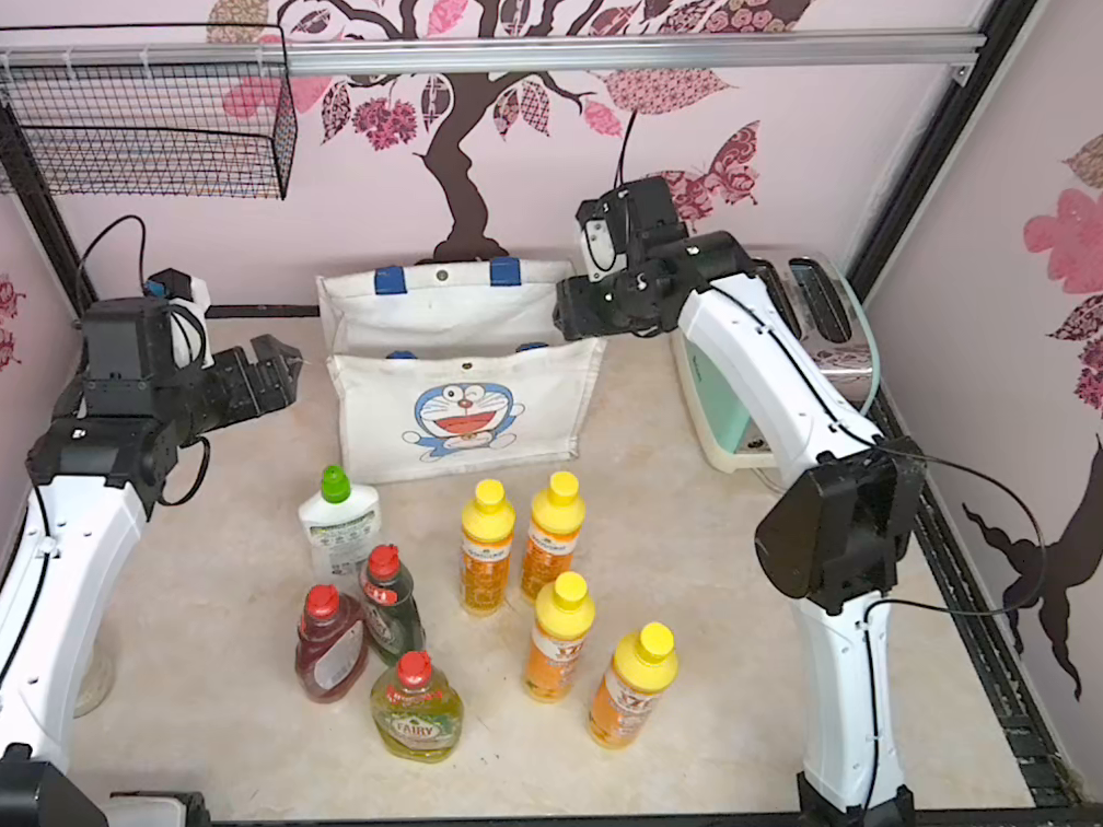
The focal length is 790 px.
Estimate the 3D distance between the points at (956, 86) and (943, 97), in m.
0.026
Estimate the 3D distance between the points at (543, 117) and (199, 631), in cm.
77.1
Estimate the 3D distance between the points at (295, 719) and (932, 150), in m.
1.059
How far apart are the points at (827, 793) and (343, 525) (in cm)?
50.7
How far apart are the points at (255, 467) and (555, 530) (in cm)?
45.8
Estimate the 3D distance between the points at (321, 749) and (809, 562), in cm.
53.6
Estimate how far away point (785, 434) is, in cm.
59.3
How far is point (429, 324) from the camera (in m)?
1.007
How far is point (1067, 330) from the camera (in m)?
0.852
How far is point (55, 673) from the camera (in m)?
0.443
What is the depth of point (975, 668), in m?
0.887
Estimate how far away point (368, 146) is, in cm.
107.1
